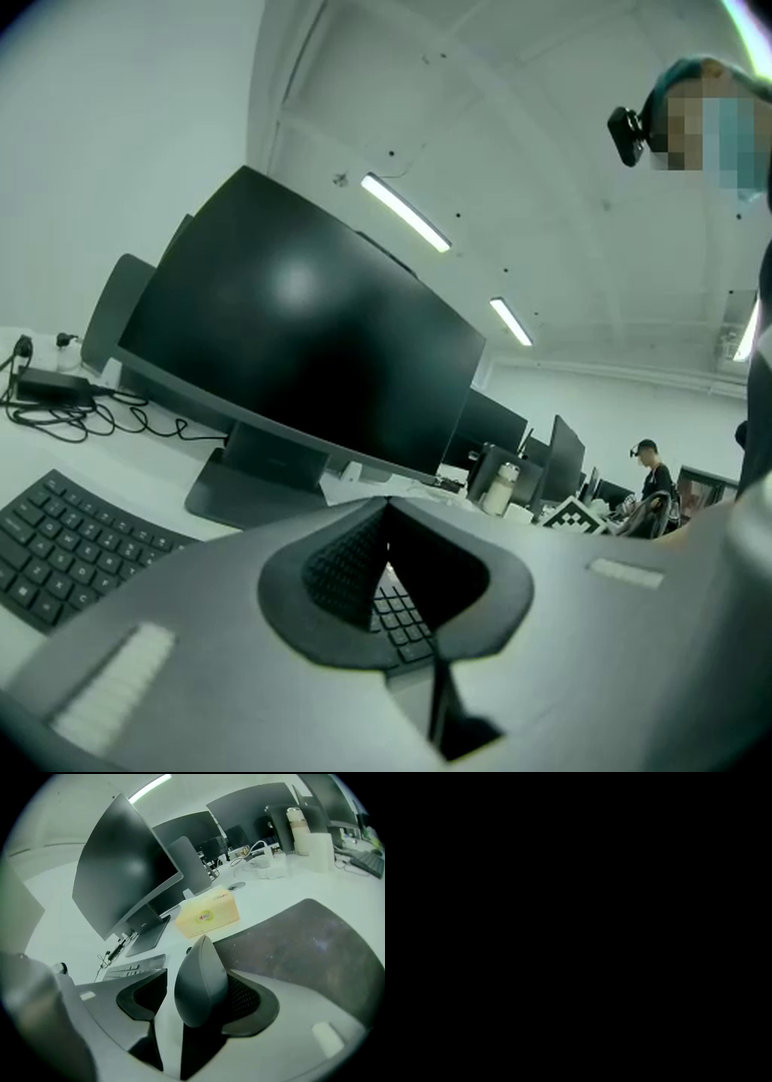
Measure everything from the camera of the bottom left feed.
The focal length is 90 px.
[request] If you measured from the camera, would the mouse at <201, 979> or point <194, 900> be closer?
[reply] The mouse at <201, 979>.
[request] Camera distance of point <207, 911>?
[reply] About 15.8 cm.
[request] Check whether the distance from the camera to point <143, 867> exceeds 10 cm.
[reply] Yes.
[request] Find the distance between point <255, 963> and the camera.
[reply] About 9.2 cm.
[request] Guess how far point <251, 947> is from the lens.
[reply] About 11.1 cm.
